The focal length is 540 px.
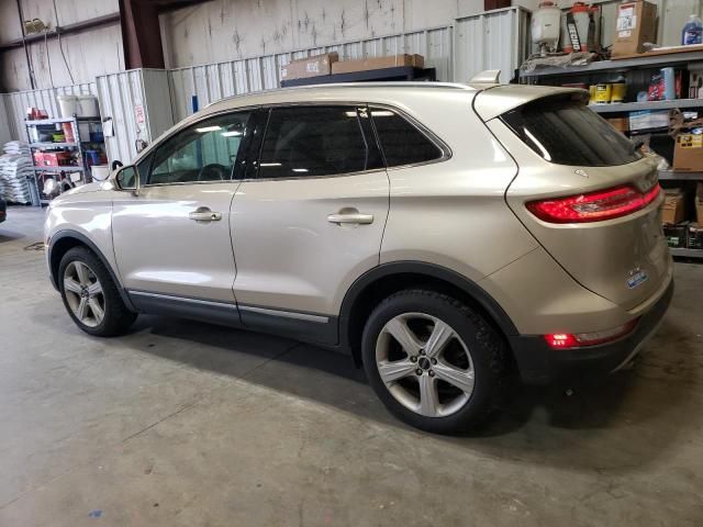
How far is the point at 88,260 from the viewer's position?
3.73 m

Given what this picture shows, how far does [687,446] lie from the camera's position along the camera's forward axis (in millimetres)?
2303

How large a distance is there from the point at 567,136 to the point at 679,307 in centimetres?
230

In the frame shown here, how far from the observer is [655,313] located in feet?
7.47

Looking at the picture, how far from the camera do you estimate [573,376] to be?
2143 millimetres

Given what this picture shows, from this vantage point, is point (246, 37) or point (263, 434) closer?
point (263, 434)

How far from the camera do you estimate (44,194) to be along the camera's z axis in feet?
37.8

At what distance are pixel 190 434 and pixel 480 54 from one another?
16.2 feet

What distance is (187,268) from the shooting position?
3201mm

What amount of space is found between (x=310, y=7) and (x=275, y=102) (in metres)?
5.37

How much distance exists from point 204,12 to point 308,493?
335 inches

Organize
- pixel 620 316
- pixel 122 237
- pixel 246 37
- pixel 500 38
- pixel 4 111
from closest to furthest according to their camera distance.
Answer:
1. pixel 620 316
2. pixel 122 237
3. pixel 500 38
4. pixel 246 37
5. pixel 4 111

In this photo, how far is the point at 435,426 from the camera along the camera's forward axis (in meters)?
2.46

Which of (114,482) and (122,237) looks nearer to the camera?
(114,482)

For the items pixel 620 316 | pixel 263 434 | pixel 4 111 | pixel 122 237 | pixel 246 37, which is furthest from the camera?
pixel 4 111

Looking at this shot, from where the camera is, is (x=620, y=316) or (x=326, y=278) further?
(x=326, y=278)

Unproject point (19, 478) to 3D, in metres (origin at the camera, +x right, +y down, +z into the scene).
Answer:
(-1.45, 0.94, 2.36)

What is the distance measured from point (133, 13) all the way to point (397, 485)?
9119 mm

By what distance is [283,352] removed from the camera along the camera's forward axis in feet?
11.5

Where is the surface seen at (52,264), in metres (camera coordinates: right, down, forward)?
(-2.23, 0.00, 4.02)

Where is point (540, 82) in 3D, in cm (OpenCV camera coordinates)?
(201, -191, 571)

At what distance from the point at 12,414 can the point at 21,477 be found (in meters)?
0.69

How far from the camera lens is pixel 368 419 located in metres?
2.66
